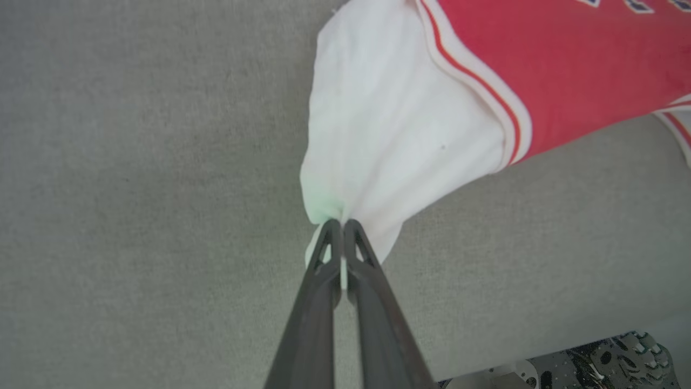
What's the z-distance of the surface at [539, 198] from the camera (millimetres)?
186 millimetres.
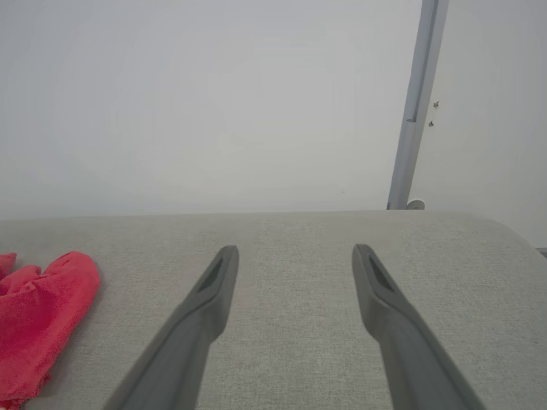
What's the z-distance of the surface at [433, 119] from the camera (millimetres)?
559 millimetres.
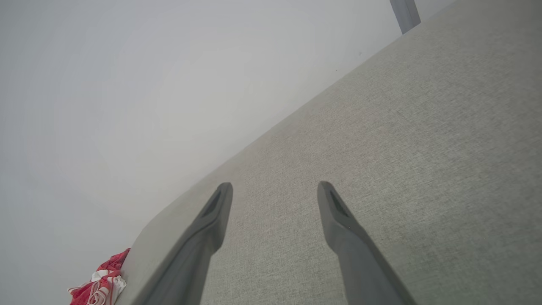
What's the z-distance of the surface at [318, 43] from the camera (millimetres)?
521 millimetres.
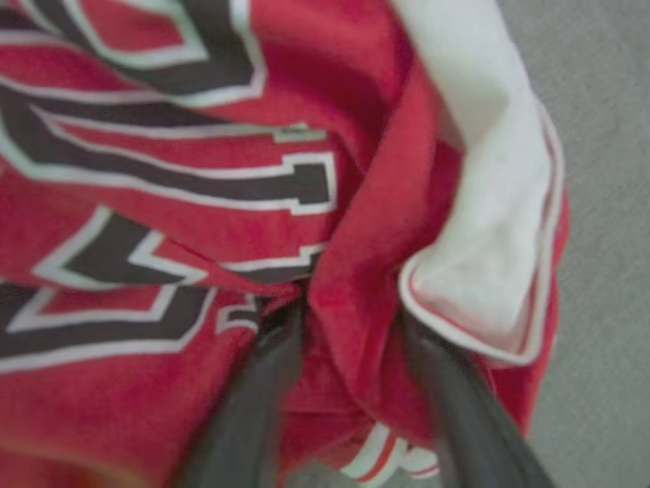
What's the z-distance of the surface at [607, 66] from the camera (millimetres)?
151 millimetres.
